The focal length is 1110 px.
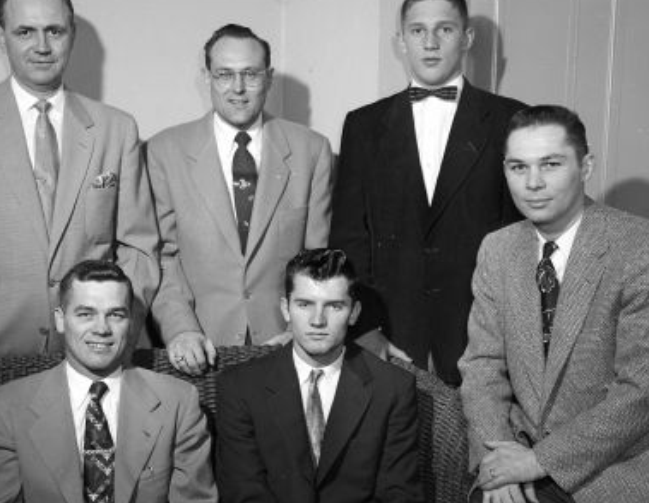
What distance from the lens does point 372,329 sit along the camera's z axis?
12.4 ft

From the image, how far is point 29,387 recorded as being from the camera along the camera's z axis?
2864 millimetres

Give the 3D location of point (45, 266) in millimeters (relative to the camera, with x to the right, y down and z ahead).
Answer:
(-836, 44, 3326)

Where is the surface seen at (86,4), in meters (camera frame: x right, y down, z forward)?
(-0.88, -0.92, 4.15)

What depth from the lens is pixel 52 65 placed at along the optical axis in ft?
11.1

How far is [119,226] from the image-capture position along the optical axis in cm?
349

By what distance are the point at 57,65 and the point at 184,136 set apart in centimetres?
48

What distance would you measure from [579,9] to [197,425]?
6.91ft

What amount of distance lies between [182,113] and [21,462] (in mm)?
1990

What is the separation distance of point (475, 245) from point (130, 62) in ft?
5.28

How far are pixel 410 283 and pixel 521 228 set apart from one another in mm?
635

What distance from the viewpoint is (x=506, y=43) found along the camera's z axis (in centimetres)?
425

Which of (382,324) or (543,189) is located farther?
(382,324)

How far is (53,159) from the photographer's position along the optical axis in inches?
134

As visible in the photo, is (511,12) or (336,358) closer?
(336,358)

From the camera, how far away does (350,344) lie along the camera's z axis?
3197 mm

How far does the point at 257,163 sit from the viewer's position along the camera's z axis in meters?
3.68

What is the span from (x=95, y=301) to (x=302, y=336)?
571mm

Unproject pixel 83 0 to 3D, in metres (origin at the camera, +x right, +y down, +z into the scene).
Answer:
(-0.89, -0.93, 4.14)

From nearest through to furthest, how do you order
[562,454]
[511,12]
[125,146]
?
[562,454] → [125,146] → [511,12]

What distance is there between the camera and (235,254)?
142 inches

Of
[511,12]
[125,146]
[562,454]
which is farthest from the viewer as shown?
[511,12]

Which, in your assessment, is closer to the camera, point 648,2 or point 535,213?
point 535,213
